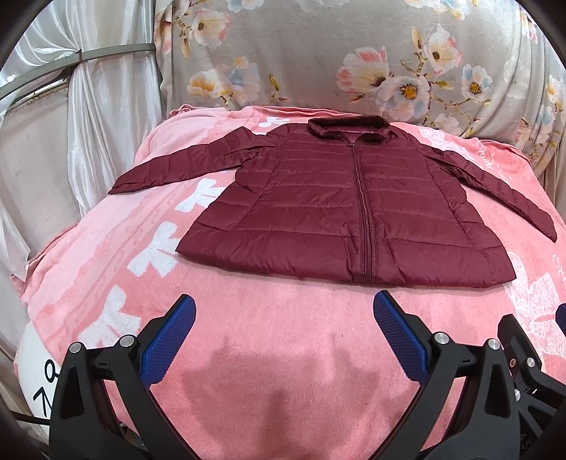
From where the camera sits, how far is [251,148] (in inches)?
20.23

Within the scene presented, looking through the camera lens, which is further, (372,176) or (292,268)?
(372,176)

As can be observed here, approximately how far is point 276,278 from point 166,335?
184 mm

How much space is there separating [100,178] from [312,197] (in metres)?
0.607

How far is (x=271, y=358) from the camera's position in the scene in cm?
18.3

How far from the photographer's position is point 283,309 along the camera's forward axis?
0.729ft

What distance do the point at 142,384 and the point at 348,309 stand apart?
210 millimetres

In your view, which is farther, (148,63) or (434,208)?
(148,63)

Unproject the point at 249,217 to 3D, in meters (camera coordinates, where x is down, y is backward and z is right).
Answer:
(-0.017, -0.315, -0.049)

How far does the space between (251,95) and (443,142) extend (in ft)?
2.349

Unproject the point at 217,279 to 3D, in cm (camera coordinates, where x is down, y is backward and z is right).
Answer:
(6.2, -25.7, -8.1)

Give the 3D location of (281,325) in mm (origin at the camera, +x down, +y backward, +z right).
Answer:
(99, -209, -2)

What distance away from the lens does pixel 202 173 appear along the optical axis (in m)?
0.472

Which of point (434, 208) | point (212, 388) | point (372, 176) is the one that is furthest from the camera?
point (372, 176)

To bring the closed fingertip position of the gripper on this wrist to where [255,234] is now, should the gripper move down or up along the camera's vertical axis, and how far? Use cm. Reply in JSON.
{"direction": "up", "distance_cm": 2.8}

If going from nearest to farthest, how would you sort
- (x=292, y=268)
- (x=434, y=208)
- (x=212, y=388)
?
(x=212, y=388)
(x=292, y=268)
(x=434, y=208)

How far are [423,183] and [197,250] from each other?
0.424 m

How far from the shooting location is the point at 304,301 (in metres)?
0.228

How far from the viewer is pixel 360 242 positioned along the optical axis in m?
0.250

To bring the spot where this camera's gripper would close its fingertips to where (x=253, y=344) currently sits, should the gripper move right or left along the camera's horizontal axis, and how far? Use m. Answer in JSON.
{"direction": "left", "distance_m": 0.029}

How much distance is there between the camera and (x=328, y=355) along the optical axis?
180mm

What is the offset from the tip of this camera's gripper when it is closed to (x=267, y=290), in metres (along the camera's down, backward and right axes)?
(0.035, -0.112, -0.017)

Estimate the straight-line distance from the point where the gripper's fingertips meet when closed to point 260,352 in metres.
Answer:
0.105

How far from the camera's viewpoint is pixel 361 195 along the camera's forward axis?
33.9 centimetres

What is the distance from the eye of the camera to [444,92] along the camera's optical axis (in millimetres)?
508

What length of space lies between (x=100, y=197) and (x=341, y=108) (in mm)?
847

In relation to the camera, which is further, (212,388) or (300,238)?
(300,238)
